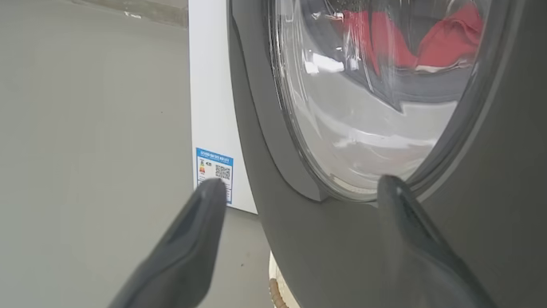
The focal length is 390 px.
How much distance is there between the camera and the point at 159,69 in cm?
107.9

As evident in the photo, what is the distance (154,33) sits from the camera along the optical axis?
1234 mm

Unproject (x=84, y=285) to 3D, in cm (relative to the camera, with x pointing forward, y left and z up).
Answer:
(58.8, 27.0, -18.7)

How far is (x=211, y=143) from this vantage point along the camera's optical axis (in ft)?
2.06

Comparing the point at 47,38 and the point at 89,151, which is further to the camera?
the point at 47,38

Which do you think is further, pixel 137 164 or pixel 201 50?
pixel 137 164

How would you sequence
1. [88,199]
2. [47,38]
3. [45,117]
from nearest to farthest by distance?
[88,199] → [45,117] → [47,38]

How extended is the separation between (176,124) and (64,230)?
32.2cm

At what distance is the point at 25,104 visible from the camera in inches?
35.97

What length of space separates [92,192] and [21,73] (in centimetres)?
51.2

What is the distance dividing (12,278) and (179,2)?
89.7 cm

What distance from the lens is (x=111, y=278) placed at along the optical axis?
597 millimetres

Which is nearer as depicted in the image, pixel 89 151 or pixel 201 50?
pixel 201 50

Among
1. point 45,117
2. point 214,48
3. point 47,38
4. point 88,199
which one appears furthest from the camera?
point 47,38

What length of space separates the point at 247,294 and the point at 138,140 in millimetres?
421

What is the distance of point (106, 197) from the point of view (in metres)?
0.72

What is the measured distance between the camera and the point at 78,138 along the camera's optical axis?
2.742 feet

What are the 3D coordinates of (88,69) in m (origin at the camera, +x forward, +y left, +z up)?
(1.051, 0.489, 0.225)

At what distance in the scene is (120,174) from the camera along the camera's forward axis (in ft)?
2.52

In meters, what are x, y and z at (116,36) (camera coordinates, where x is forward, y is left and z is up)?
(1.215, 0.484, 0.364)

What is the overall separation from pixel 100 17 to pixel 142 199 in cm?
84.0

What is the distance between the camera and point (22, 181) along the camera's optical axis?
73.4 cm

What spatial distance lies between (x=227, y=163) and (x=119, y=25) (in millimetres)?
850
